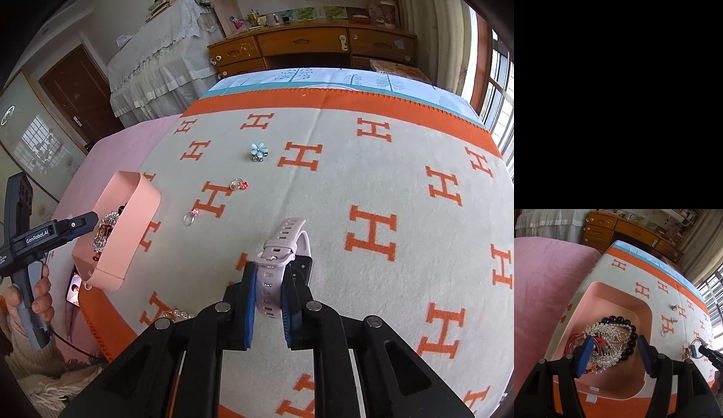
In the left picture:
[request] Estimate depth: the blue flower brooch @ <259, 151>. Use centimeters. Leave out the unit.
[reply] 22
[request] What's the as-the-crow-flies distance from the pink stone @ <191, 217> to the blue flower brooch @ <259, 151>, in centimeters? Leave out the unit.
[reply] 11
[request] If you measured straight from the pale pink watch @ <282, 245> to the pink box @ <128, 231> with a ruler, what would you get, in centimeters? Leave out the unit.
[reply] 21
